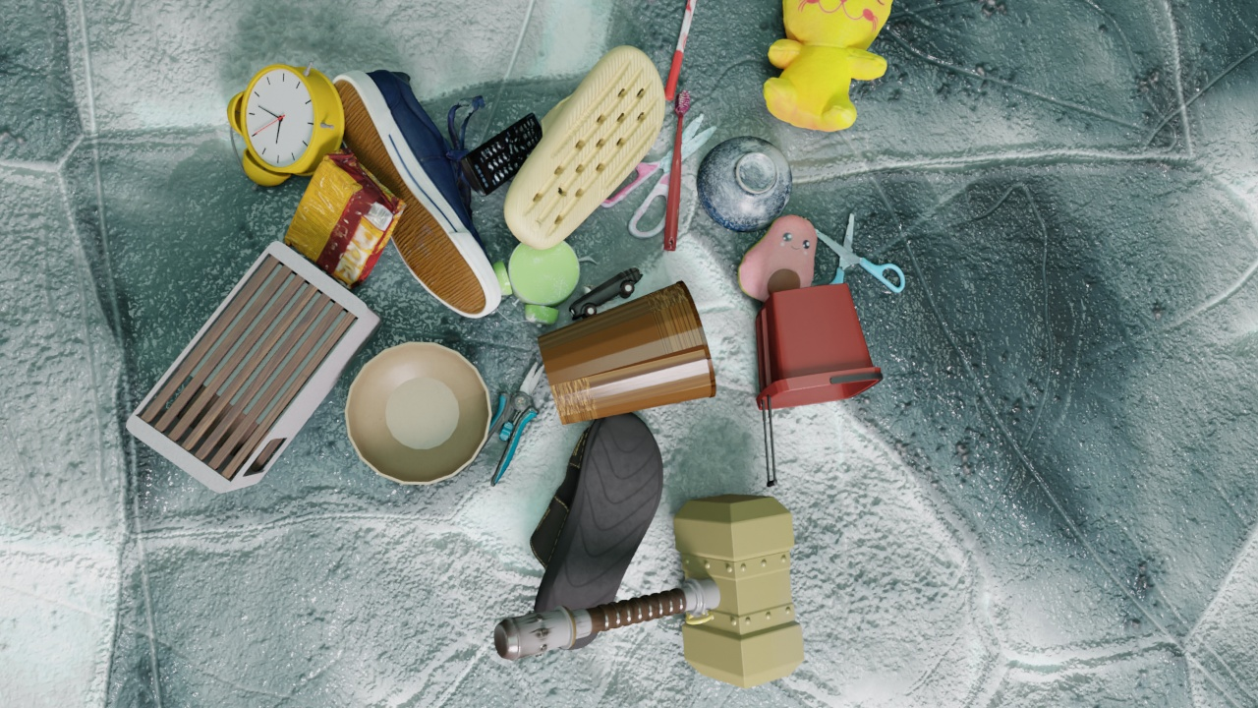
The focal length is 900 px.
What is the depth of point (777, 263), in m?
1.020
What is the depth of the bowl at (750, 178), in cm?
104.3
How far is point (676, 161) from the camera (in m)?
1.033
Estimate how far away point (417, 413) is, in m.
0.954
